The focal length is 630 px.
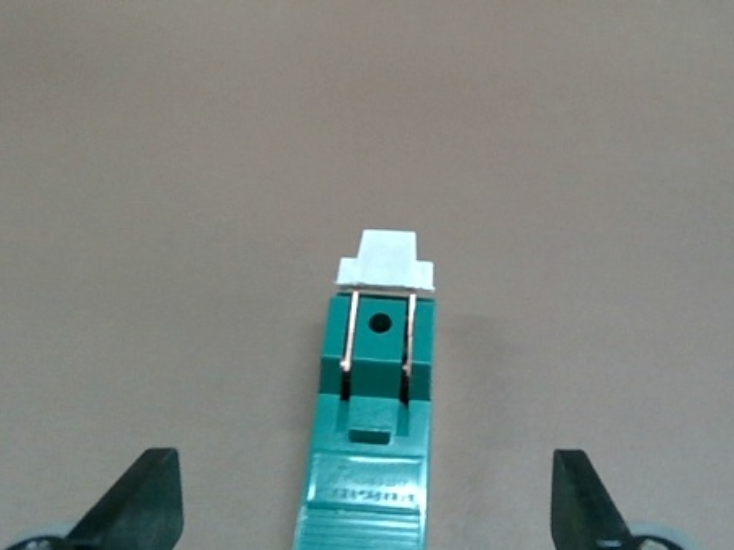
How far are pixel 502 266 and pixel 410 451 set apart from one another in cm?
12.0

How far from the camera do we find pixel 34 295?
12.05 inches

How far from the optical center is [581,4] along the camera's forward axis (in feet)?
1.479

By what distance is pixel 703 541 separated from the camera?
0.764 ft

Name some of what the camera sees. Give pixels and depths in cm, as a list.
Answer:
- switch [376,427]: 22.6 cm

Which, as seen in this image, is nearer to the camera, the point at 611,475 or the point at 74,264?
the point at 611,475

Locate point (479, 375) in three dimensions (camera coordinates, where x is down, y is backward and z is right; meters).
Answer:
(0.044, -0.277, 0.050)

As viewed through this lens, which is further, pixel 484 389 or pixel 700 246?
pixel 700 246

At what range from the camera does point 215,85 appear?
39.6 cm

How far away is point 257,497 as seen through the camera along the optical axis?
0.249m

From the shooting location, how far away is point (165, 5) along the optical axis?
44.8 cm

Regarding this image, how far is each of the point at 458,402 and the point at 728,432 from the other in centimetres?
11.6

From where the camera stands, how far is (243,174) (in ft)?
1.150

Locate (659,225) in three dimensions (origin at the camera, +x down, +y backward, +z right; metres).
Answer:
(-0.027, -0.325, 0.157)

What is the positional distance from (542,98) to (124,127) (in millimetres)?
253

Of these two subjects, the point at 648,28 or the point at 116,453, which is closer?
the point at 116,453

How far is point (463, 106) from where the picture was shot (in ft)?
1.258

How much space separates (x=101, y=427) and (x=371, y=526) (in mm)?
124
